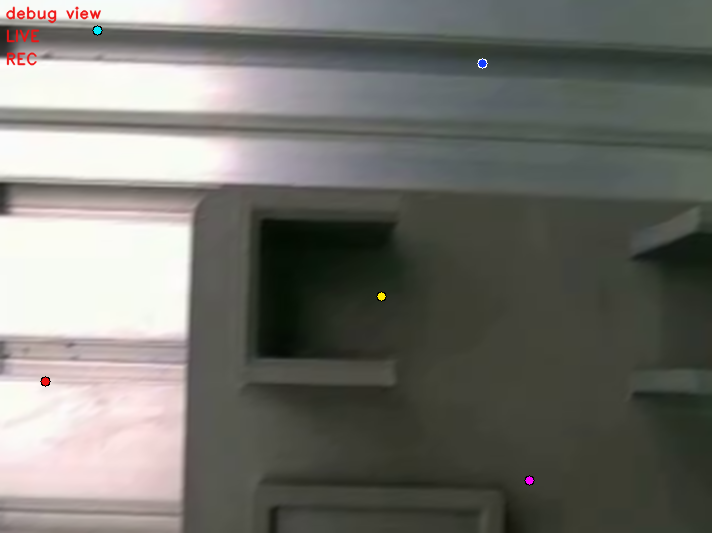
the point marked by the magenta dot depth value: 8.4 inches
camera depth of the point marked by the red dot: 8.6 inches
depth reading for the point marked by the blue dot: 9.2 inches
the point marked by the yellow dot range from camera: 8.6 inches
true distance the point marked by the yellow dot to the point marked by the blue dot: 2.6 inches
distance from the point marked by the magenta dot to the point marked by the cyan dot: 6.2 inches
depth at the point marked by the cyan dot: 9.0 inches
